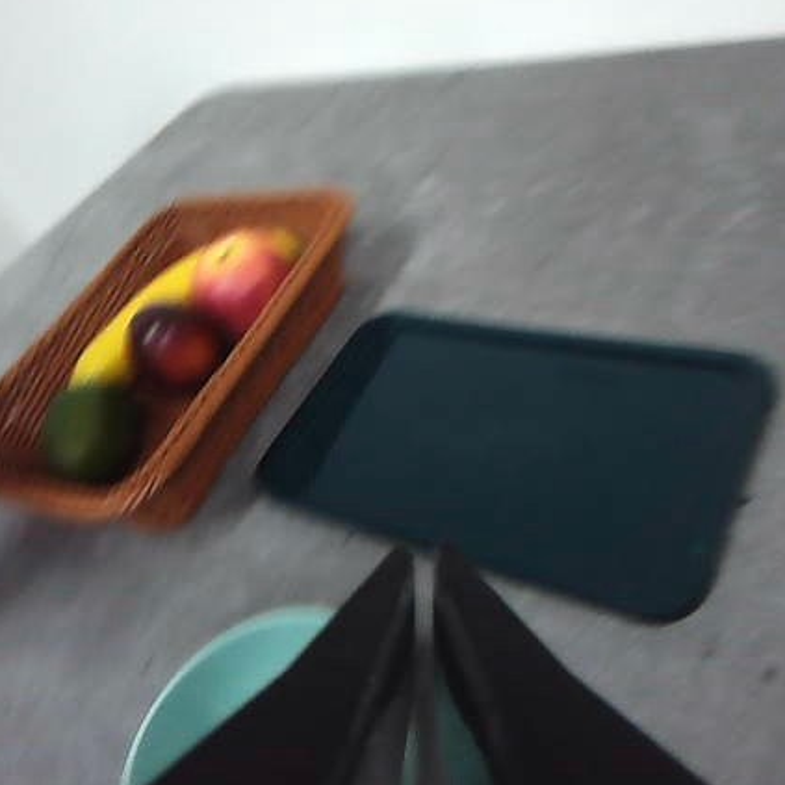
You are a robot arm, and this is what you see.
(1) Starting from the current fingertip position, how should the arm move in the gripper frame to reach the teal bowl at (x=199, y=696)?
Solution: 9.5 cm to the left; 18.7 cm down; 18.0 cm forward
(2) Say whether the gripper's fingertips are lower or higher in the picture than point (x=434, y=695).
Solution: higher
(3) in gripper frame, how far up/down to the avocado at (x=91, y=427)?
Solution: 14.4 cm down
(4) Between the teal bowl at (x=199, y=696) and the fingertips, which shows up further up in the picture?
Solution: the fingertips
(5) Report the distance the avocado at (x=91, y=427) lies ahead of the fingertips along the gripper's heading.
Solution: 36.1 cm
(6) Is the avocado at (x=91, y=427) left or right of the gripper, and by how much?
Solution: 20.0 cm to the left
